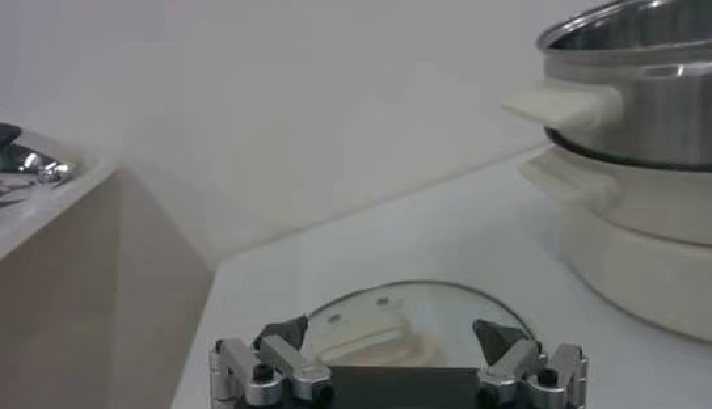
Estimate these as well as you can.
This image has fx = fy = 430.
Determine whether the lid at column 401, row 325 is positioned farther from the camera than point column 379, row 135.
no
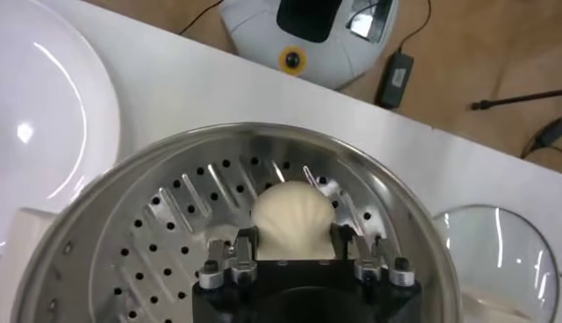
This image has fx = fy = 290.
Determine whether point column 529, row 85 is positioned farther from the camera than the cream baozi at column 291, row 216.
yes
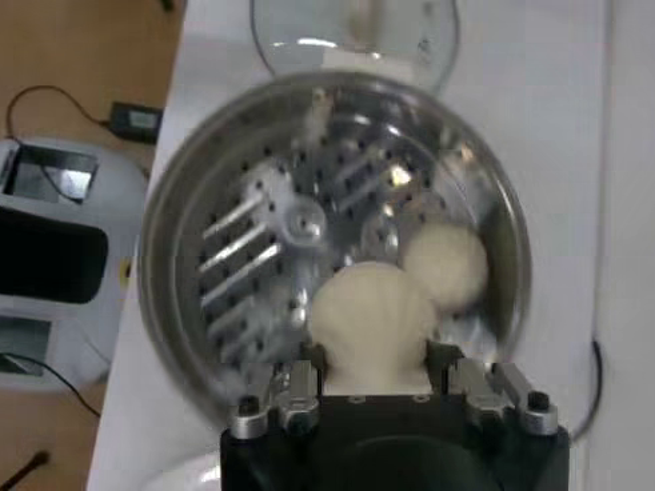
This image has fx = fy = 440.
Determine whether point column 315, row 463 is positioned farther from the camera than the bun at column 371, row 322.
no
